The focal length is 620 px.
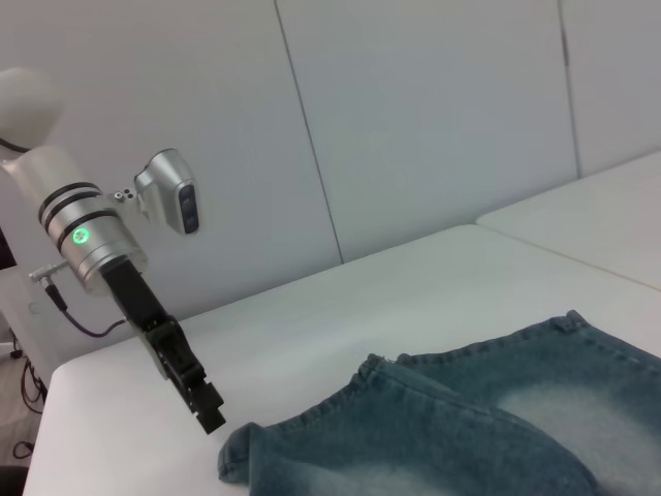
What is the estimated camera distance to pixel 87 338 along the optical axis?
815 millimetres

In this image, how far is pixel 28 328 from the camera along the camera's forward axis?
1602 millimetres

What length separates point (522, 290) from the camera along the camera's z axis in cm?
65.3

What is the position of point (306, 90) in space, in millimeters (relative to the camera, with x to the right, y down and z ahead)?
(-40, -204, 806)

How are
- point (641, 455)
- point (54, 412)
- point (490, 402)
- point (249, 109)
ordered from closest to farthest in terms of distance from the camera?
point (641, 455)
point (490, 402)
point (54, 412)
point (249, 109)

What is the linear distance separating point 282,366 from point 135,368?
7.77 inches

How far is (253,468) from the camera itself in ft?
1.46

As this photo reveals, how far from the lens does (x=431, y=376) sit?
21.28 inches

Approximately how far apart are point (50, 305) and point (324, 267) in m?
0.36

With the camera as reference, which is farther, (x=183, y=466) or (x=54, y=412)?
(x=54, y=412)

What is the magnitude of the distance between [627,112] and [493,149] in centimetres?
22.1

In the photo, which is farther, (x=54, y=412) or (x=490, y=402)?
(x=54, y=412)

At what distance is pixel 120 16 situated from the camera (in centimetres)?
72.2

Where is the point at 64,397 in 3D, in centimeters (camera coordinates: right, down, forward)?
(-30.0, 16.3, 69.5)

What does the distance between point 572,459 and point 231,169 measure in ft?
1.85

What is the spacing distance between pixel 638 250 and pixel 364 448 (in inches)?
15.25

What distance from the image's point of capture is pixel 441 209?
91.0cm

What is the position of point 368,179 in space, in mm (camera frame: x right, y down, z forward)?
(43, -97, 865)

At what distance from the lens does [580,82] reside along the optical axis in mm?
906

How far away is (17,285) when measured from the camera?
155.3cm

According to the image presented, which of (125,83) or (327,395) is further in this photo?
(125,83)

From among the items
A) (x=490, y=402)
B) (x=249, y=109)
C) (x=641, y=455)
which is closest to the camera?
(x=641, y=455)

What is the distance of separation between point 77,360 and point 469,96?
62.2cm
